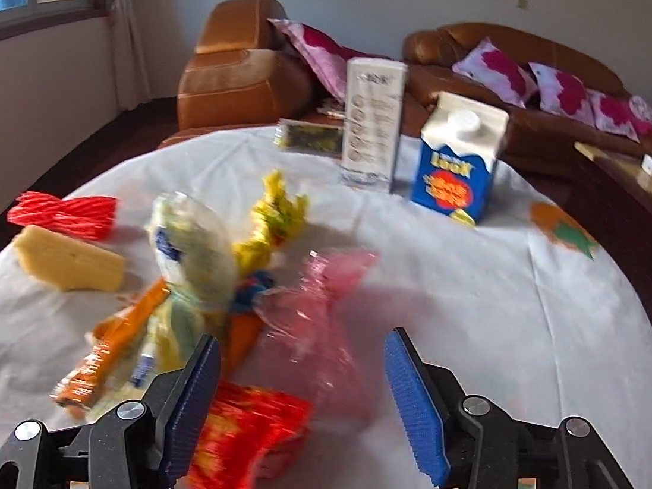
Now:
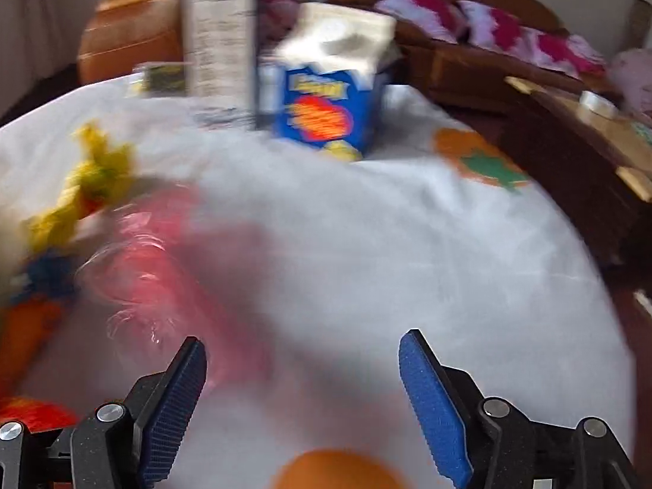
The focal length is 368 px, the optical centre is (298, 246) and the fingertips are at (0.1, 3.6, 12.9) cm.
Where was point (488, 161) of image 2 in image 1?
[570, 231]
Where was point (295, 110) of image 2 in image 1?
[429, 182]
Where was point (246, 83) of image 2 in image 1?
[388, 154]
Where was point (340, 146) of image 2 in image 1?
[462, 214]
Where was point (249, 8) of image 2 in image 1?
[399, 93]
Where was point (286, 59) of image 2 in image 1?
[427, 139]
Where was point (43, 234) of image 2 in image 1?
[247, 261]
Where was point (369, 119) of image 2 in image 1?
[484, 194]
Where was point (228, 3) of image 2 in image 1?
[380, 86]
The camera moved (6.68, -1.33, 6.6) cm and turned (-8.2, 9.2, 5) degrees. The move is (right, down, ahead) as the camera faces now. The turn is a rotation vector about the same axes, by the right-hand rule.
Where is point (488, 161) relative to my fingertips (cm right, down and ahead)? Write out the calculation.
In image 1: (570, 231)
Lens distortion: too large to triangulate
Depth ≈ 27.3 cm
Right of the camera ≈ 15.9 cm
Down from the camera ≈ -7.1 cm
From the fingertips = (right, down, depth) - fingertips = (15.9, -7.1, 27.3) - (0.1, 3.6, 12.9) = (15.8, -10.7, 14.4) cm
Between the fingers? no
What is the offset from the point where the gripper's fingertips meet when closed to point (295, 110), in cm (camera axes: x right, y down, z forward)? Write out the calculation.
In image 1: (429, 182)
Lens distortion: too large to triangulate
Depth ≈ 27.6 cm
Right of the camera ≈ -0.3 cm
Down from the camera ≈ -10.7 cm
From the fingertips = (right, down, depth) - fingertips = (-0.3, -10.7, 27.6) - (0.1, 3.6, 12.9) = (-0.4, -14.3, 14.7) cm
Between the fingers? no
